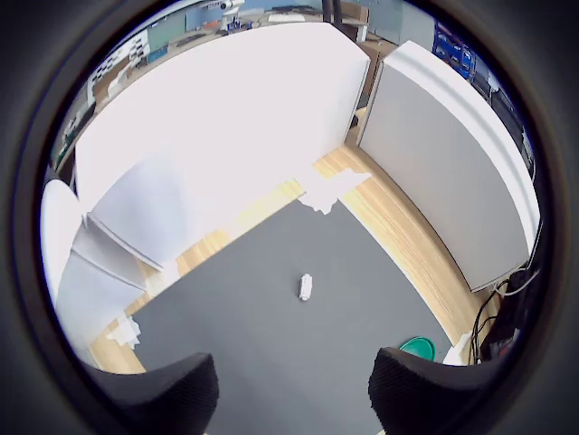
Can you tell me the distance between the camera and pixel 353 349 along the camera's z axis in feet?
0.895

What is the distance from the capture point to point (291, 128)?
0.895 ft

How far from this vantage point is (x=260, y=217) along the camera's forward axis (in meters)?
0.343

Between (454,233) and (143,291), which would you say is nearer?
(143,291)

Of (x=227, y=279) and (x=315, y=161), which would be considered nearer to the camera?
(x=227, y=279)

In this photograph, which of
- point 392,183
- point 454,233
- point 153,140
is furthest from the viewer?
point 392,183

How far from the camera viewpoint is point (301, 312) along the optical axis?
293mm

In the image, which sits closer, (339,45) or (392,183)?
(339,45)

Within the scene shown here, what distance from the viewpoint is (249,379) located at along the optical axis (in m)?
0.250

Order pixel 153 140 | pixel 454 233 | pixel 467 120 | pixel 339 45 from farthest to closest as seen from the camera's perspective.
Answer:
pixel 454 233 → pixel 339 45 → pixel 467 120 → pixel 153 140

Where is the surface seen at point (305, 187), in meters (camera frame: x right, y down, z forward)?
(0.019, -0.054, 0.367)

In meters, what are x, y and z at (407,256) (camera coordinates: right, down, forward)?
(0.164, 0.044, 0.329)

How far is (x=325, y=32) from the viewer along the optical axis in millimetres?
208

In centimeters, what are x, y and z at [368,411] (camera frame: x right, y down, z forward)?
(10.8, 26.5, 22.7)

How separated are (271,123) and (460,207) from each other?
26.4 cm

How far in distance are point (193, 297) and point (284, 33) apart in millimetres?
338

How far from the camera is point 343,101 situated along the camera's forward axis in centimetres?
29.2

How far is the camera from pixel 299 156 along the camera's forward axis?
342mm

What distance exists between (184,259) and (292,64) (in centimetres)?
27.1

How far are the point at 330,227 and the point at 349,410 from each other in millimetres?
274

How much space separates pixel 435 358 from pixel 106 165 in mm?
459

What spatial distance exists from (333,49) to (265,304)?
31.2cm

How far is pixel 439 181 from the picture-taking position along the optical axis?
28.6cm
